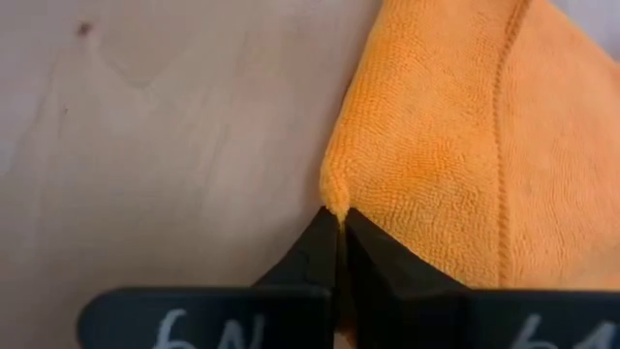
The camera sees the surface at 422,47 at a depth of 134 millimeters.
The distance between the lens and the surface at 247,80 is 106 millimeters.
The depth at the surface at 523,287 is 130 millimeters.
Of the pair the surface at 310,214 and the surface at 589,260, the one farther out is the surface at 589,260.
The depth of the surface at 229,176 is 99 millimeters.
Measured from the camera, the surface at 130,229 is 86 millimeters away.
